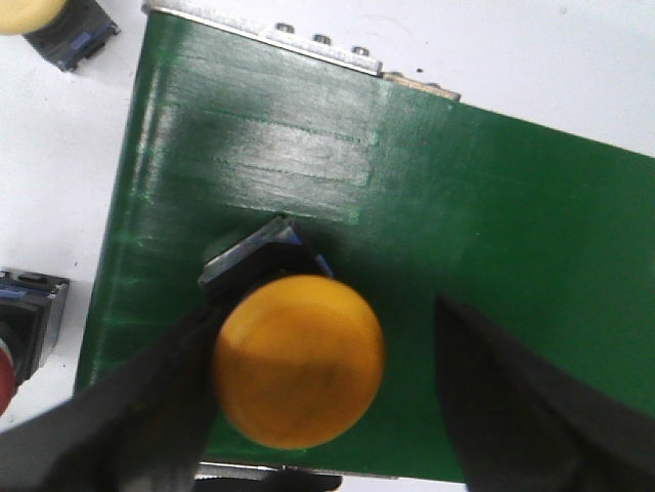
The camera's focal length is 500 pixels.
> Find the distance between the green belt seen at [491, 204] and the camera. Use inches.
7.7
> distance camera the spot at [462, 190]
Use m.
0.191
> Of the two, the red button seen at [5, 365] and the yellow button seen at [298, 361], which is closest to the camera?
yellow button
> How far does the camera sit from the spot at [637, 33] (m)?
0.275
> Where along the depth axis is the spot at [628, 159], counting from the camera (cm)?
20.3
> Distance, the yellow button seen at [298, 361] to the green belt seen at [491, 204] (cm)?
12.0
